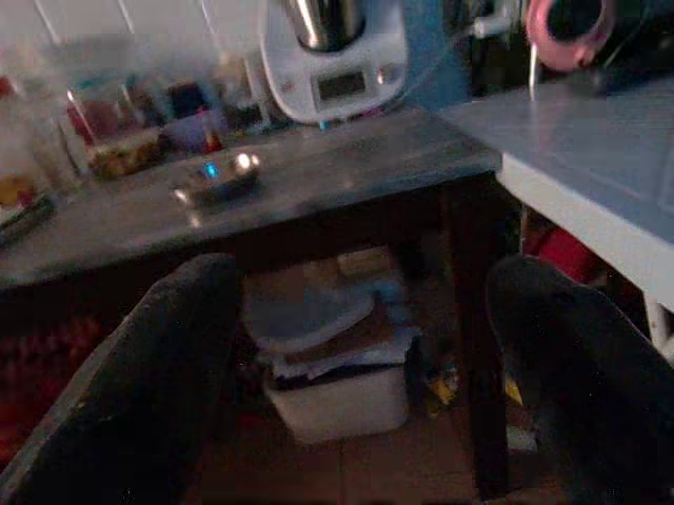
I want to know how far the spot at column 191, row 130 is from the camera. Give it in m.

Approximately 0.910 meters.

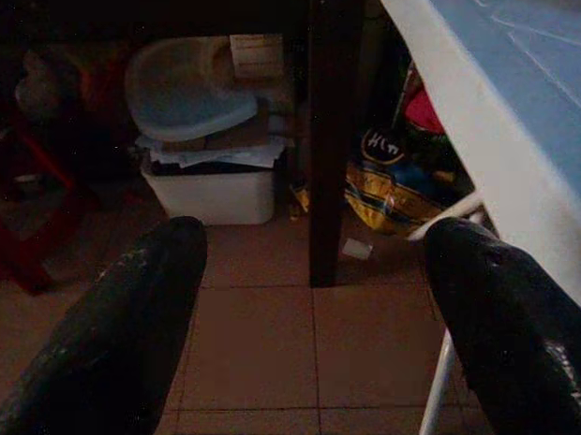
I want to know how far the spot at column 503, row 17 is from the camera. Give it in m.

Approximately 0.233 meters.

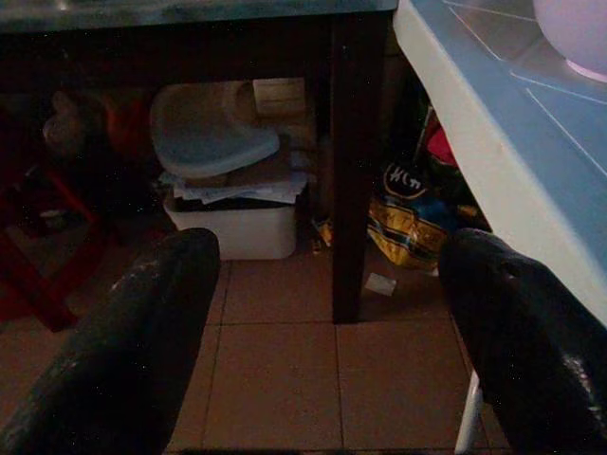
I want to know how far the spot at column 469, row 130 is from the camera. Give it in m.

Approximately 0.223 meters.

